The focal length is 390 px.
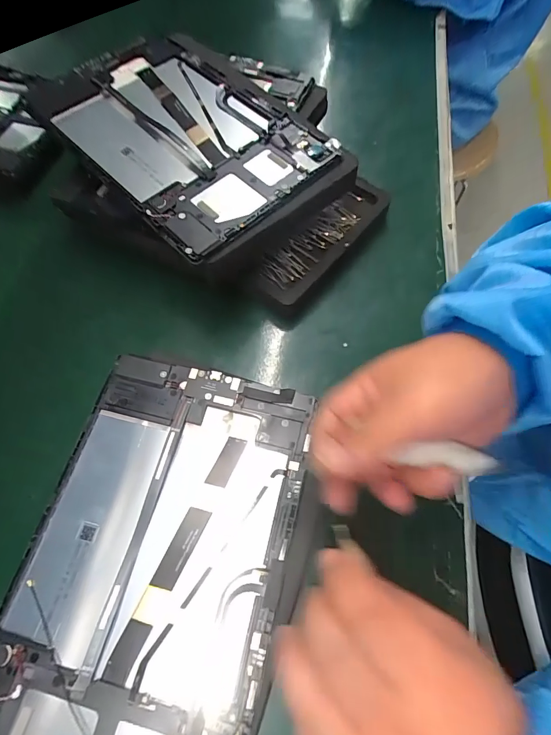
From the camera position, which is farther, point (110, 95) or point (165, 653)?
point (110, 95)

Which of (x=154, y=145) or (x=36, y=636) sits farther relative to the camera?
(x=154, y=145)

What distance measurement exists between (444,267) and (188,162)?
233mm

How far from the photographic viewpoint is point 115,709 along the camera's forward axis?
19.7 cm

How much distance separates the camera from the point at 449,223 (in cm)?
36.6

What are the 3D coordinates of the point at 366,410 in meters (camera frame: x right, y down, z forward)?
(0.046, 0.022, 0.193)

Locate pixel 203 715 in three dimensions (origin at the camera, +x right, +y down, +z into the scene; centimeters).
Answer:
(-3.6, 17.6, 19.5)

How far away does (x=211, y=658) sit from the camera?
0.205 meters

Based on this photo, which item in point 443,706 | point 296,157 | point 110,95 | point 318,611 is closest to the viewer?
point 443,706

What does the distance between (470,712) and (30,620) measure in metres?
0.220

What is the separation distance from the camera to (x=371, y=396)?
0.196 metres

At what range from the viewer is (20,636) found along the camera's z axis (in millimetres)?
210

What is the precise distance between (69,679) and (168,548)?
7.6 centimetres

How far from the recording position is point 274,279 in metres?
0.322

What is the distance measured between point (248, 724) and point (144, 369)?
0.211 m

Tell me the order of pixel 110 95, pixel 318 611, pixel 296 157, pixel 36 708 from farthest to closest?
pixel 110 95 → pixel 296 157 → pixel 36 708 → pixel 318 611

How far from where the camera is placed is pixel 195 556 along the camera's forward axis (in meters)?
0.226

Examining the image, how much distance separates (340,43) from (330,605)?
2.042ft

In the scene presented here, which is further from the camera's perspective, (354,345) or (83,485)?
(354,345)

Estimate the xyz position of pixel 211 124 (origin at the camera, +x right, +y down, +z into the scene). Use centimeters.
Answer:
(-5.3, -20.0, 31.8)

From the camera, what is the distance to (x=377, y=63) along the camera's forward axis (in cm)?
44.9

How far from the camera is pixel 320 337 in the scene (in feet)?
1.037
